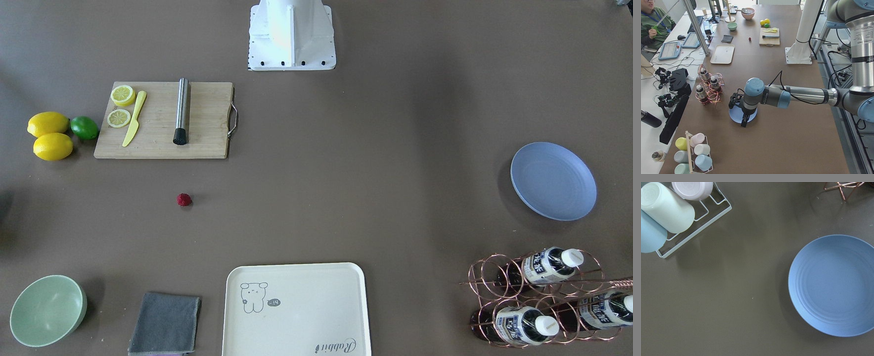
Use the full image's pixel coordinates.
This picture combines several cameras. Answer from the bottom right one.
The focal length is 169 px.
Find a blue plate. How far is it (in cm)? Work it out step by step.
Position in the image: (834, 285)
Edges: (831, 235), (831, 335)
Apparent span = 335 - 235 = 100 px
Real span ≈ 22.4 cm
Distance from the camera = focal length · real span / apparent span = 169 · 22.4 / 100 = 37.9 cm
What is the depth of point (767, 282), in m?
0.413
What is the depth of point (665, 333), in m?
0.413
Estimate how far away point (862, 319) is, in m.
0.368
